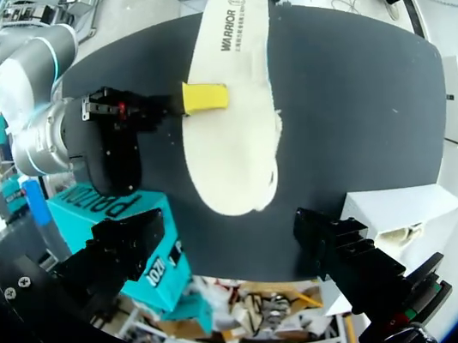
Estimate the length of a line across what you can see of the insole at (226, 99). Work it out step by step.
Actual size ≈ 7.4 cm
Edge pixels: (183, 99), (273, 99)
Apparent size = 273 - 183 = 90 px
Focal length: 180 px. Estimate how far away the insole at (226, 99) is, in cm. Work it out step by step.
Depth = focal length * actual size / apparent size = 180 * 7.4 / 90 = 14.8 cm
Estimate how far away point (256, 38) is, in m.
0.144
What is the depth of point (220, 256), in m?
0.416
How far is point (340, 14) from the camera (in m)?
0.233
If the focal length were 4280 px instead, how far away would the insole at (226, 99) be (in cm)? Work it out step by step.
Depth = focal length * actual size / apparent size = 4280 * 7.4 / 90 = 351.9 cm
